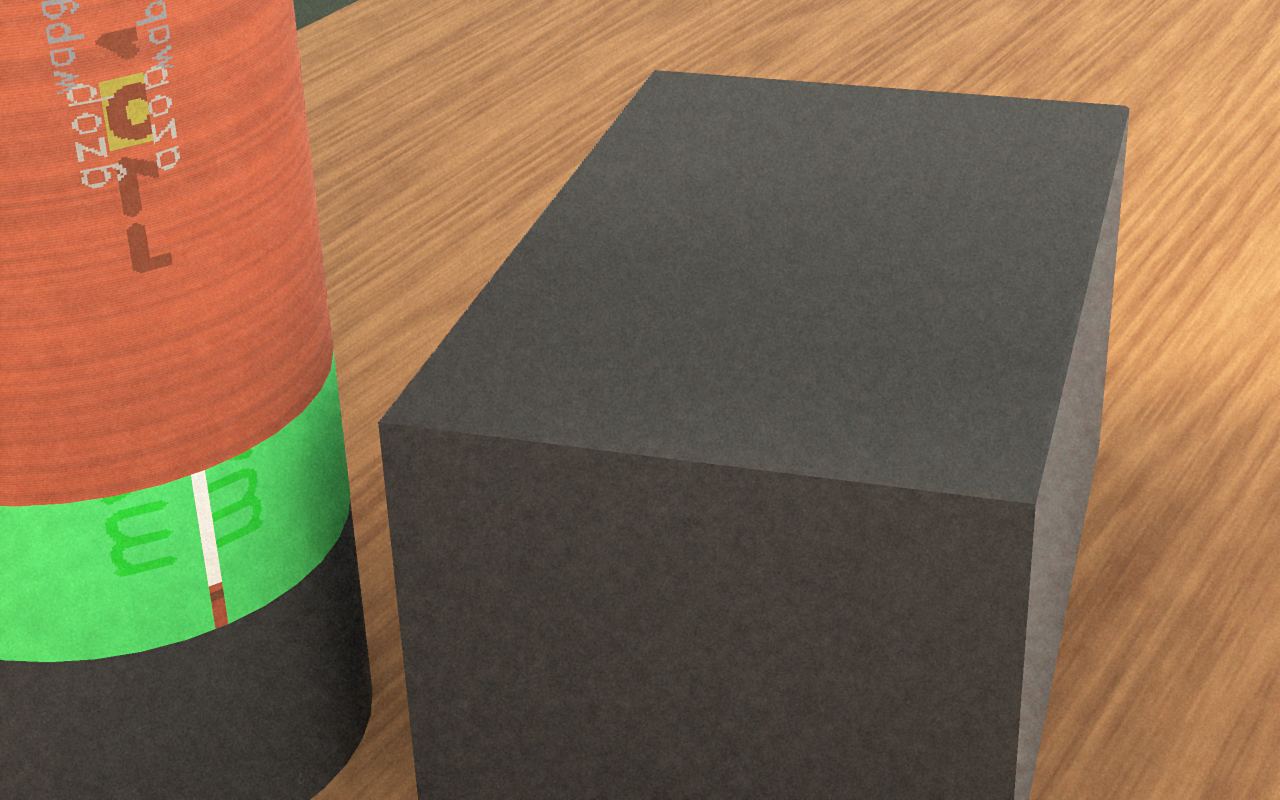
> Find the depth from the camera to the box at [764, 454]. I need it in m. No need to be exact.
0.28 m
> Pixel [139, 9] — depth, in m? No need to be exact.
0.26 m
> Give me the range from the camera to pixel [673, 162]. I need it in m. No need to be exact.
0.37 m
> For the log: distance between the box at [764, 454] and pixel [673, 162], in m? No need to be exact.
0.10 m
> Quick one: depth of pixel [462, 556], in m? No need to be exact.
0.30 m
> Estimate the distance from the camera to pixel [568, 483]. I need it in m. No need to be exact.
0.29 m
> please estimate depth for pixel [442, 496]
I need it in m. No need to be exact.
0.30 m
